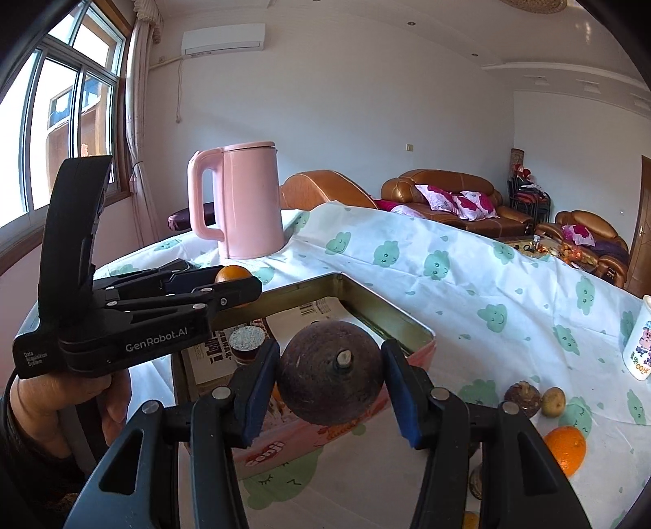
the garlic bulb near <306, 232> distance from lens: not found
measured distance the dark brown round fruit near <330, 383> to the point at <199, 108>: 259 centimetres
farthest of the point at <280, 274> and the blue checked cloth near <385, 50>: blue checked cloth not found
